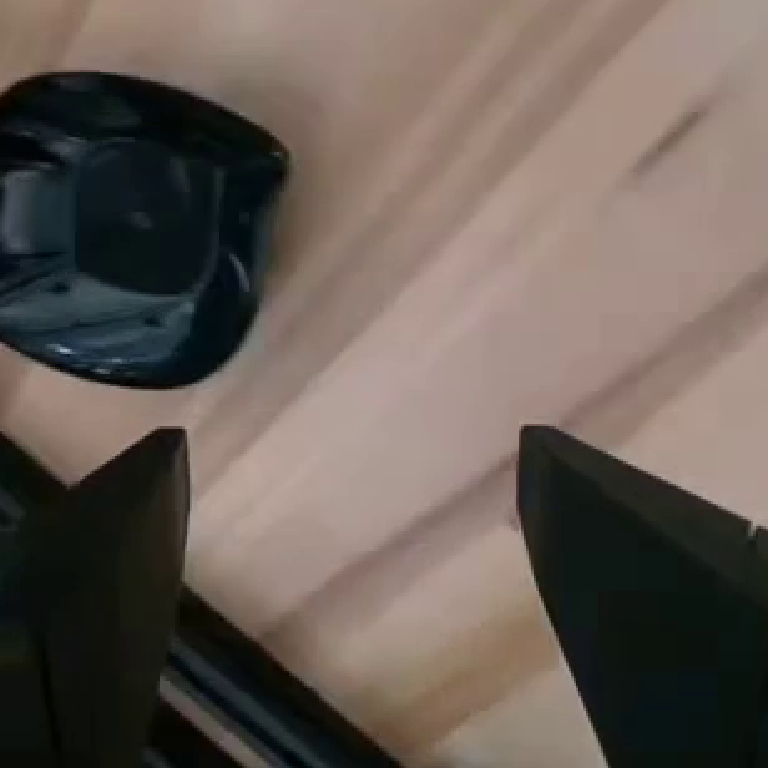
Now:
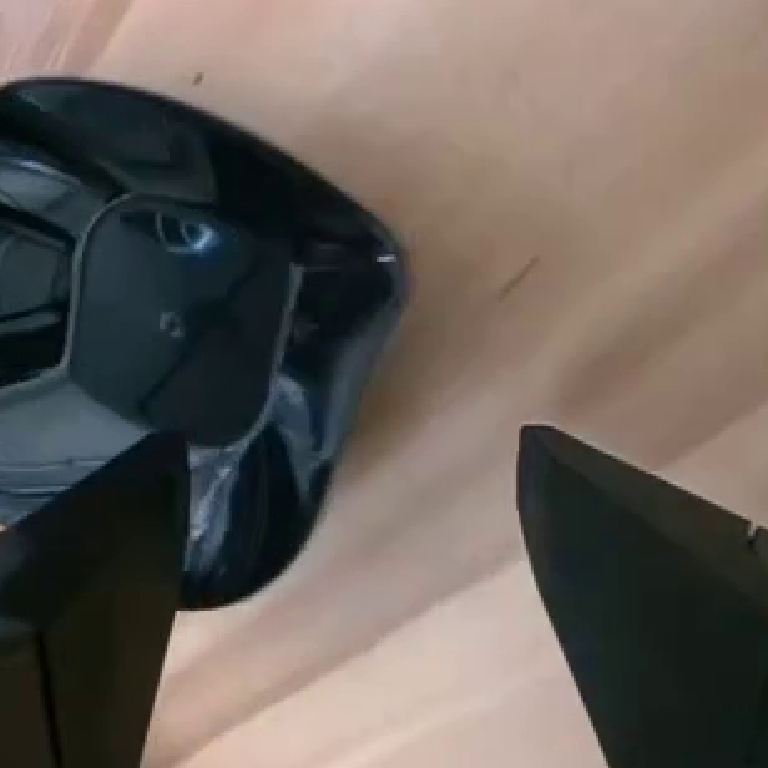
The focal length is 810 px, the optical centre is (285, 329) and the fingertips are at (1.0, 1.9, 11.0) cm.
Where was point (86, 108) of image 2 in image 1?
[87, 91]
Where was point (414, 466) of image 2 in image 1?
[308, 277]
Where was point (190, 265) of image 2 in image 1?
[151, 180]
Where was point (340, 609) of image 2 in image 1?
[275, 376]
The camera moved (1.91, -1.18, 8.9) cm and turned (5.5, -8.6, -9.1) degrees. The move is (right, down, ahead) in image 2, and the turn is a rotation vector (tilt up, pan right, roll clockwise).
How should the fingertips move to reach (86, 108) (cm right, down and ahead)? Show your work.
In image 1: (87, 91)
Lens distortion: small
Corrected for the turn = (87, 91) rotated by (-5.5, 8.6, 9.1) degrees = (247, 160)
Parallax in x = 247 - 86 = 161 px
Pixels from centre = 247 - 285 = -38 px
Depth = (focal length * move right - pixels from centre * move ahead) / parallax = (810 * 1.91 - (-38) * 8.9) / 161 = (1547.1 - (-338.2)) / 161 = 1885.3 / 161 = 11.7 cm
Right of the camera = (x - centre x) * depth / focal length = (86 - 285) * 11.7 / 810 = -2.9 cm
Down from the camera = (y - centre y) * depth / focal length = (108 - 329) * 11.7 / 810 = -3.2 cm
From the fingertips = (right, down, depth) - fingertips = (-2.9, -3.2, 11.7) - (1.0, 1.9, 11.0) = (-3.9, -5.1, 0.7) cm
Between the fingers? no
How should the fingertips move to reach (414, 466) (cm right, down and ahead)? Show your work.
In image 1: (308, 277)
Lens distortion: small
Corrected for the turn = (308, 277) rotated by (-5.5, 8.6, 9.1) degrees = (432, 369)
Parallax in y = 369 - 466 = -97 px
Pixels from centre = 369 - 329 = 40 px
Depth = (focal length * move down - pixels from centre * move ahead) / parallax = (810 * (-1.18) - 40 * 8.9) / (-97) = (-955.8 - 356) / (-97) = -1311.8 / (-97) = 13.5 cm
Right of the camera = (x - centre x) * depth / focal length = (414 - 285) * 13.5 / 810 = 2.1 cm
Down from the camera = (y - centre y) * depth / focal length = (466 - 329) * 13.5 / 810 = 2.3 cm
From the fingertips = (right, down, depth) - fingertips = (2.1, 2.3, 13.5) - (1.0, 1.9, 11.0) = (1.1, 0.4, 2.5) cm
Between the fingers? no
